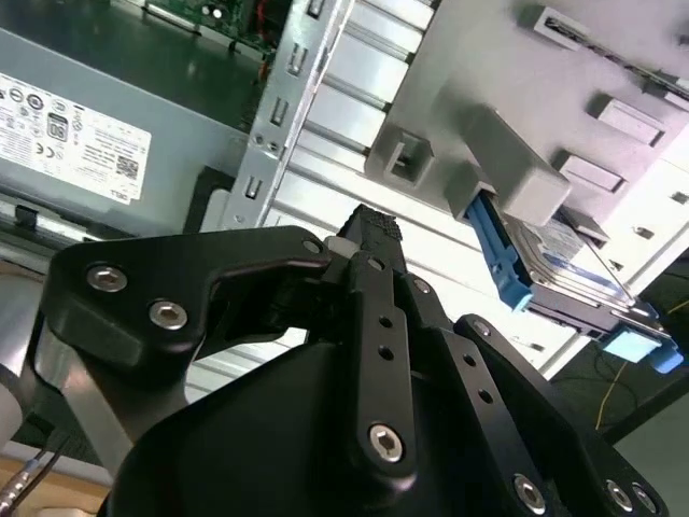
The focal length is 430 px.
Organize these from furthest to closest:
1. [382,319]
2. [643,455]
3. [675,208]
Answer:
[643,455] > [675,208] > [382,319]

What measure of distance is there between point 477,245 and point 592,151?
0.404 ft

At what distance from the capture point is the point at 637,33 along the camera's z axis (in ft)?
0.982

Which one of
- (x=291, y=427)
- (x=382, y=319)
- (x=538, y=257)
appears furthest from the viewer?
(x=538, y=257)

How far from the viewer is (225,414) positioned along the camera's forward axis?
2.62 inches

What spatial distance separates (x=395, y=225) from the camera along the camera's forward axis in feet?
0.553

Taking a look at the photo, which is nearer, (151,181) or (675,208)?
(151,181)

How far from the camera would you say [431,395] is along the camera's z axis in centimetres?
9.1

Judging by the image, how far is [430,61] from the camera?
318 millimetres

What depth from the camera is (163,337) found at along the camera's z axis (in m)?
0.069

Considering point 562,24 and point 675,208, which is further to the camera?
point 675,208

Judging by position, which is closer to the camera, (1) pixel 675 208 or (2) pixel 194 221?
(2) pixel 194 221

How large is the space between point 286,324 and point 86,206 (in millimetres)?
166

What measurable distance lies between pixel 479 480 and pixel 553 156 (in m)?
0.337

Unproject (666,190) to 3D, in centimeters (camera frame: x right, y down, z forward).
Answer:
(28.4, -5.7, 37.0)

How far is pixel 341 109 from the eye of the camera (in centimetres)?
34.3

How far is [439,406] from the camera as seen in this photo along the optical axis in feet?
0.291

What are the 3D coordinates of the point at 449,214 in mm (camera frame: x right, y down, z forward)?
(98, -37, 391)

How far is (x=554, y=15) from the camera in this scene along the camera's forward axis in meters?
0.277

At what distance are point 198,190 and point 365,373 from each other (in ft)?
0.506

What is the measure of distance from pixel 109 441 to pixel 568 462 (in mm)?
89

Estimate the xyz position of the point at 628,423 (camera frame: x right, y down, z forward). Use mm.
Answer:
(1186, 700, 1752)

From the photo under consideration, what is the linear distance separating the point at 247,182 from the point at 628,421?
6.941 feet
